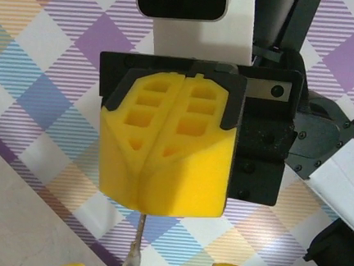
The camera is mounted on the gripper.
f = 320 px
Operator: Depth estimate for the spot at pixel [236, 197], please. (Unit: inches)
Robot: I'd estimate 6.7 in.
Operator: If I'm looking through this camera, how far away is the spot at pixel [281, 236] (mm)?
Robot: The camera is 739 mm from the spot at pixel [281, 236].
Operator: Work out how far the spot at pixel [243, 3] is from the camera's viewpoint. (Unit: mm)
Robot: The spot at pixel [243, 3] sits about 156 mm away.
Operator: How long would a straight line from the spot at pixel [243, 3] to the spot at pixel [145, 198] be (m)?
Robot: Looks like 0.107 m.
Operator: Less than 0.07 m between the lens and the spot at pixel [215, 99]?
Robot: no
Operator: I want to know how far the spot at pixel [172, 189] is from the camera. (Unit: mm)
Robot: 99 mm, roughly.
